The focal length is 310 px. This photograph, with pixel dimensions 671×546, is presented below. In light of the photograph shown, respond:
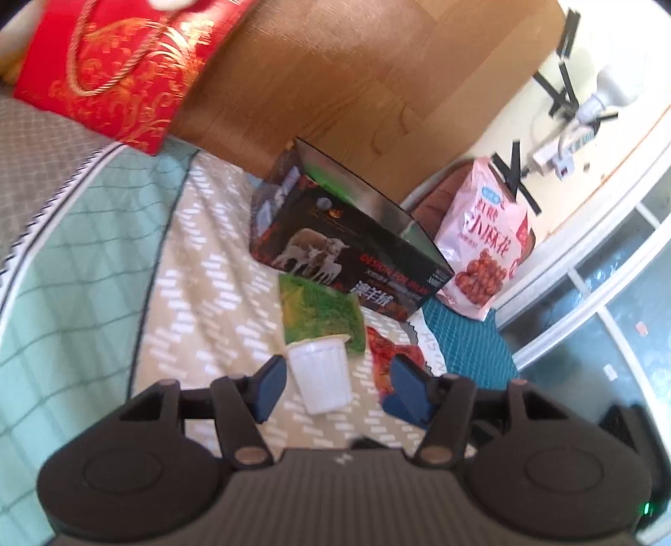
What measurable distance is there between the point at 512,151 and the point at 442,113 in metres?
0.185

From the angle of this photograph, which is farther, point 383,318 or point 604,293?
point 604,293

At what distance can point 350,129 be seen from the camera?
15.08 inches

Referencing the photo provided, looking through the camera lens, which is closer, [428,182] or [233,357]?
[233,357]

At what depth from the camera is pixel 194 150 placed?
0.292 metres

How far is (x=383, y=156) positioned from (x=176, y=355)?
38.7 cm

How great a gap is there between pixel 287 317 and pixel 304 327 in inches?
0.58

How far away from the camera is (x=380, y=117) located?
372mm

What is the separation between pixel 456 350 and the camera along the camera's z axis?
1.283 ft

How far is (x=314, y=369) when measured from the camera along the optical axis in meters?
0.169

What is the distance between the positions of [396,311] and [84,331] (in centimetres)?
29.3

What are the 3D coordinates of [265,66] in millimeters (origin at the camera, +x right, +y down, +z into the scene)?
(-92, -264, 295)

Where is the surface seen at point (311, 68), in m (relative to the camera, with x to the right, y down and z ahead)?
(-0.038, -0.265, 0.308)

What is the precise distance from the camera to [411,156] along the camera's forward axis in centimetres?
42.7

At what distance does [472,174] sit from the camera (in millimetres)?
421

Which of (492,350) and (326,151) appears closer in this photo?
(326,151)

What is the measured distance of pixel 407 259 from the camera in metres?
0.288

